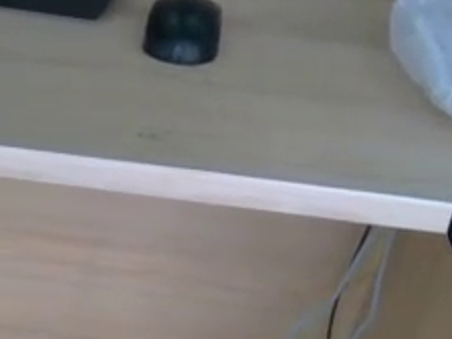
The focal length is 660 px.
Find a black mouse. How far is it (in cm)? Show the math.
Location: (184, 23)
Edges: (148, 24), (220, 34)
Apparent size = √((220 − 148)² + (34 − 24)²) = 73 px
Physical size ≈ 4.8 cm
Distance = focal length × physical size ÷ apparent size = 660 × 4.8 ÷ 73 = 43.4 cm
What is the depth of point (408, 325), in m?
0.770
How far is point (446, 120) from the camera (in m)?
0.393
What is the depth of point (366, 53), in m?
0.473
